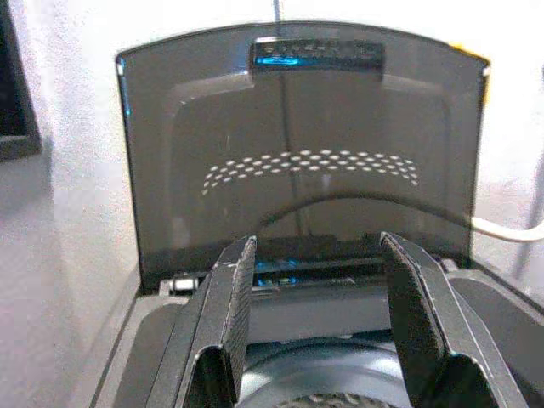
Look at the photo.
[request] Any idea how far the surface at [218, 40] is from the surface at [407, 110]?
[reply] Around 234 millimeters, point to point.
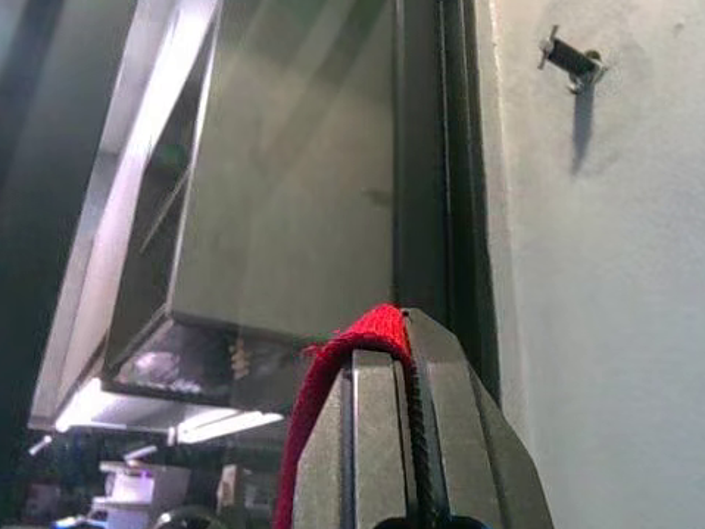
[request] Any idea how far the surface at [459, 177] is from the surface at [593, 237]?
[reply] Around 249 millimeters, point to point.
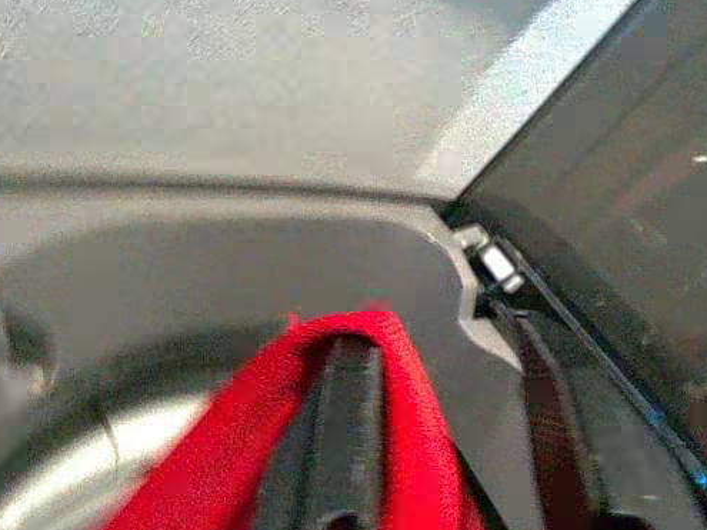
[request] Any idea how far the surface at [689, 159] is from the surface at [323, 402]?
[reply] Around 247 millimeters, point to point.
